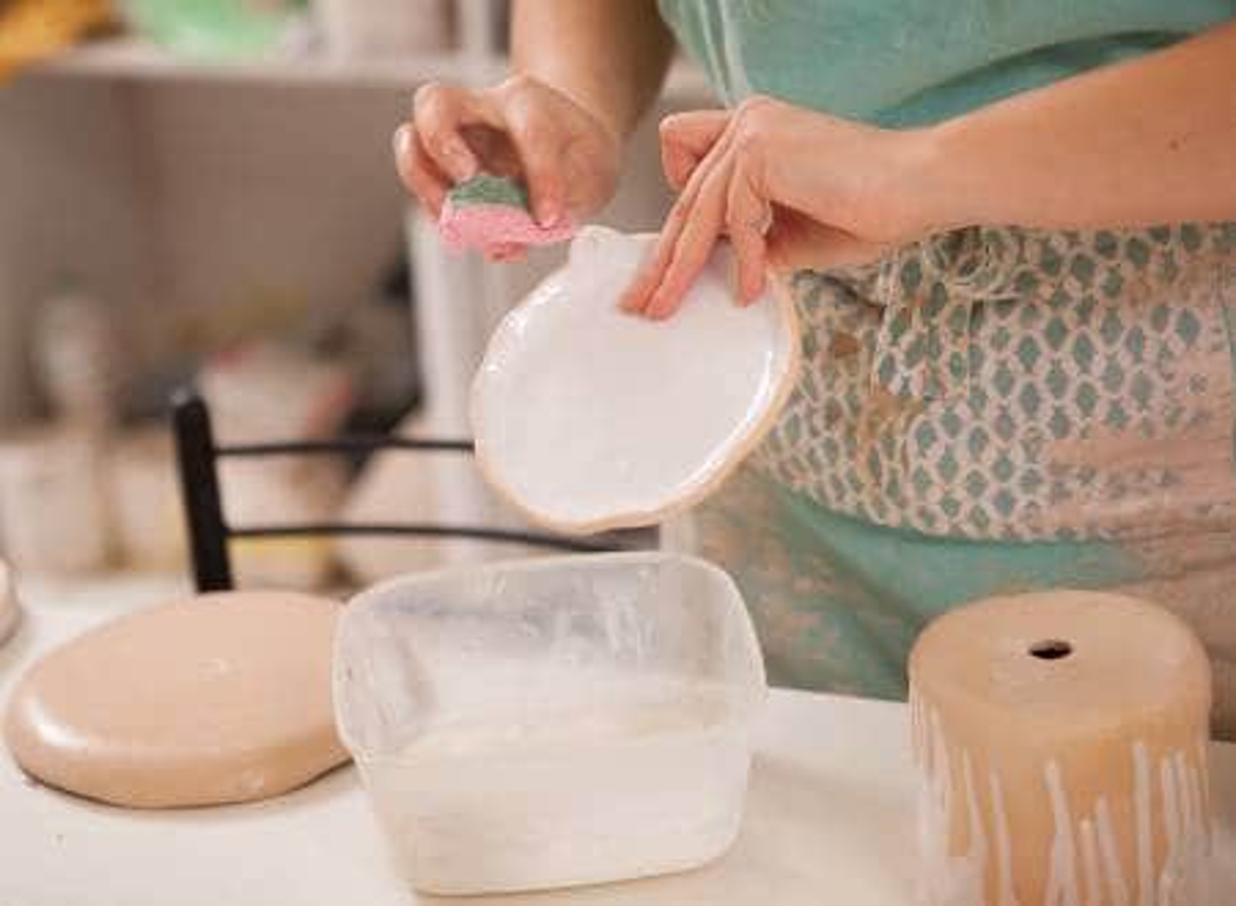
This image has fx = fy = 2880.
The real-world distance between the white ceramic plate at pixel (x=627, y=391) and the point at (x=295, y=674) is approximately 23 cm.
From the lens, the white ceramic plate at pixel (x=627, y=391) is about 129 cm away.
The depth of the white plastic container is 136 cm.
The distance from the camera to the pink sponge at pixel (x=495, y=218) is 133 cm.
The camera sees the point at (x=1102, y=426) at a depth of 136 cm.
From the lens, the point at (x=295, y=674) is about 139 cm away.
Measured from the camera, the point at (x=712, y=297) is 130 cm away.
